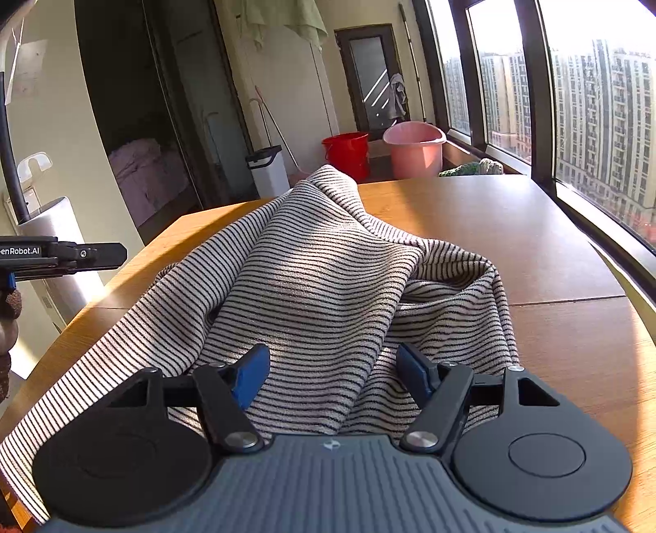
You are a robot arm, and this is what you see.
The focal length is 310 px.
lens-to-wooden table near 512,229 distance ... 0.25 m
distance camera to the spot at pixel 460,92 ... 1.69 m
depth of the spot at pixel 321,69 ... 1.93 m
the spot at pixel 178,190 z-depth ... 2.15 m
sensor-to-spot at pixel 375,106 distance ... 2.13 m
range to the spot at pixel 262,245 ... 0.20 m
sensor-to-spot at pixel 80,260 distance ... 0.15 m
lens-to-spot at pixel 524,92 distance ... 0.96 m
